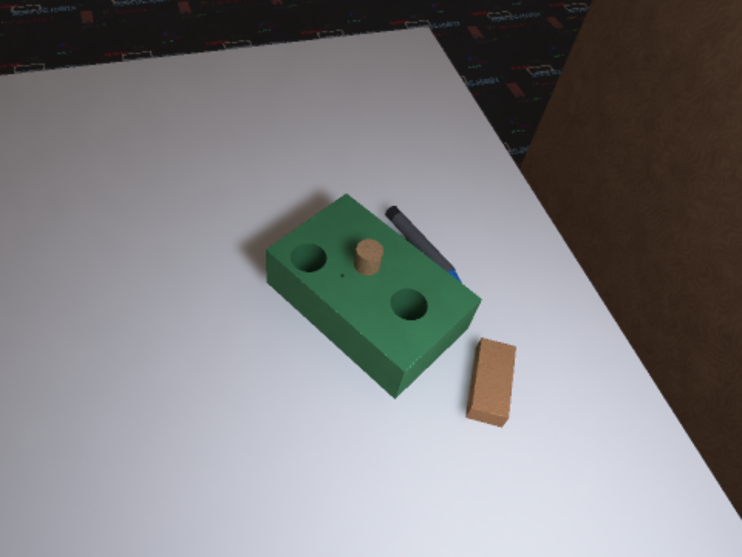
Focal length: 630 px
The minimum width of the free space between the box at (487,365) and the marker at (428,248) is 2.8 inches.
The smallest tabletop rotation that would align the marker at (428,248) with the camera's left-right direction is 53 deg.
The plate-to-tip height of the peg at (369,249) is 1.0 inches.
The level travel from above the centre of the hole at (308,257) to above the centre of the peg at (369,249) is 2.5 inches.
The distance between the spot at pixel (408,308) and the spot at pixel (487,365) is 4.1 inches.
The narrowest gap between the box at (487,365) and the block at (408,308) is 0.8 inches.
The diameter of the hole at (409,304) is 1.5 inches.
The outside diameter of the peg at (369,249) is 1.1 inches.
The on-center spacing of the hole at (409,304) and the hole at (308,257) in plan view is 4.7 inches.
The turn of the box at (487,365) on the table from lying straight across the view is 77 deg.
